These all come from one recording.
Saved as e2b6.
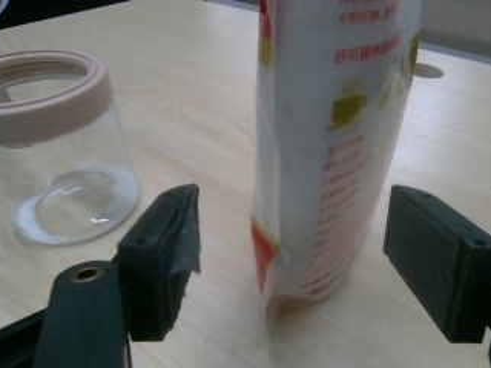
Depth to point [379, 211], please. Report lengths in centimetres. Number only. 22.5
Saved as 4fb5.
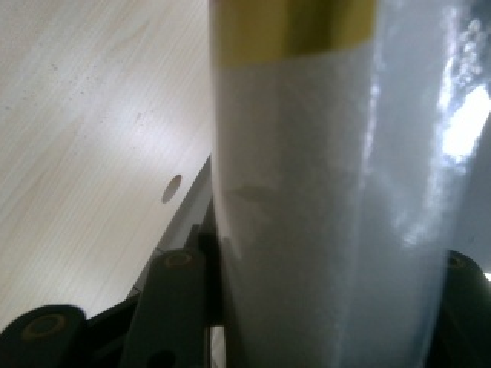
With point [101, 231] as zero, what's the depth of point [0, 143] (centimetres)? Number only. -17.4
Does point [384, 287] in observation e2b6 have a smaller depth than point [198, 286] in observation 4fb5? No.
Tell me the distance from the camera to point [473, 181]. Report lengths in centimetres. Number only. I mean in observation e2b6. 24.3
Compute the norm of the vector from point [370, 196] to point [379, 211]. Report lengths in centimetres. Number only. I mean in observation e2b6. 9.6
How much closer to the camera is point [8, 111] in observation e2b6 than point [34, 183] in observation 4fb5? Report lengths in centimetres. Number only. 9.0
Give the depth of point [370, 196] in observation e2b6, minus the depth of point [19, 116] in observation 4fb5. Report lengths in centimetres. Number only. -6.3
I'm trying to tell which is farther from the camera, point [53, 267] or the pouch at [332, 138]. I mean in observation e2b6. point [53, 267]
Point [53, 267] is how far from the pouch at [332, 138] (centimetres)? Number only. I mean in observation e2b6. 18.3
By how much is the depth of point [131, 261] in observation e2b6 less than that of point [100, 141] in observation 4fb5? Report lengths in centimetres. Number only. 21.7
